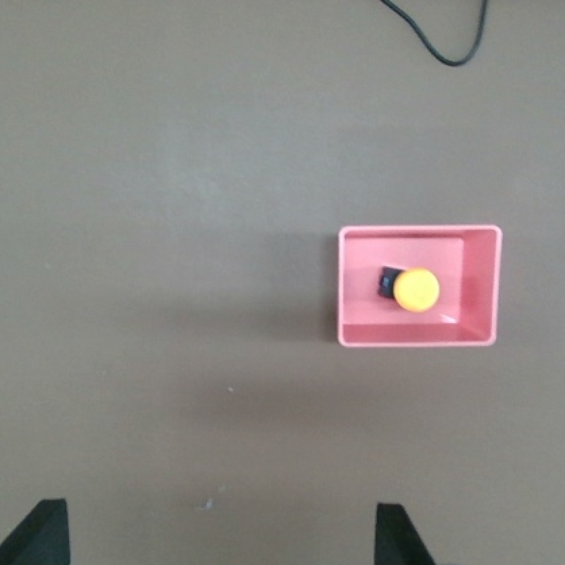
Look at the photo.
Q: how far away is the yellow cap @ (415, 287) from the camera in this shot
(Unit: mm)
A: Somewhere near 457 millimetres.
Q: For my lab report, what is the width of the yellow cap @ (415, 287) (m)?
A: About 0.04 metres, judging by the image.
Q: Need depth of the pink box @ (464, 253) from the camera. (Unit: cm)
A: Maybe 53 centimetres.
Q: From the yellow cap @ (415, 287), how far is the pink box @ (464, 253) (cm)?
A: Straight line: 11 centimetres.
